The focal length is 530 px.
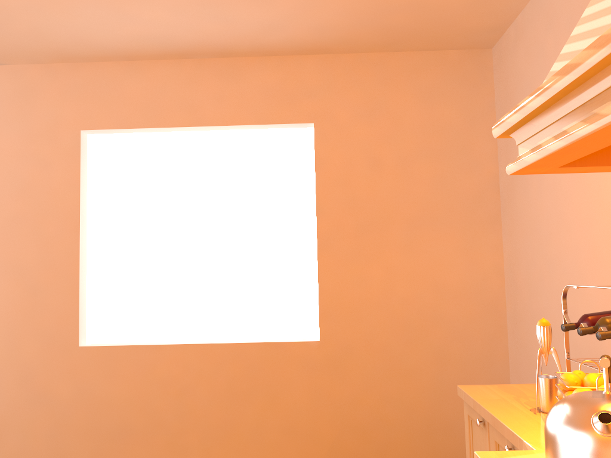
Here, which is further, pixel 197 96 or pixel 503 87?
pixel 197 96

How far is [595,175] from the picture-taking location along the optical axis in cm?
216

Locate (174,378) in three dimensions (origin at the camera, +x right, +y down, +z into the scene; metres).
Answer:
(-0.80, 0.91, 3.23)

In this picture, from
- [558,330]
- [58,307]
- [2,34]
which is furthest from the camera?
[58,307]

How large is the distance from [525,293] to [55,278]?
280cm

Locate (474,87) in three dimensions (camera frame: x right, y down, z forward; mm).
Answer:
(1065, -892, 3331)

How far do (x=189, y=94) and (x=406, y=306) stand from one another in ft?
6.25

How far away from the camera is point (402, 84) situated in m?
3.34

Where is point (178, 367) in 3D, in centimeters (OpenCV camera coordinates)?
(-78, 85, 324)

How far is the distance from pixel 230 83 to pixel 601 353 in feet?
8.28

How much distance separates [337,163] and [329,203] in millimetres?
257

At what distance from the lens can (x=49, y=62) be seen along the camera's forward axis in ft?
11.1

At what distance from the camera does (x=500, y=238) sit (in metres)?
3.25

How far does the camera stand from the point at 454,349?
3.21 m

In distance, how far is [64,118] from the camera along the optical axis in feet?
11.1

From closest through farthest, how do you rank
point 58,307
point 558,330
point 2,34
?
point 558,330
point 2,34
point 58,307

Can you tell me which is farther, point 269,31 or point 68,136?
point 68,136

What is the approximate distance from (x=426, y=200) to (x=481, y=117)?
63 cm

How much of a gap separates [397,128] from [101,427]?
259 centimetres

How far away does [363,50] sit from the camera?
131 inches

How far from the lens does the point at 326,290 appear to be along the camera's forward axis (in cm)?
325

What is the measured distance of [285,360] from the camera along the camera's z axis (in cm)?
323

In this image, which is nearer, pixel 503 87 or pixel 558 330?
pixel 558 330
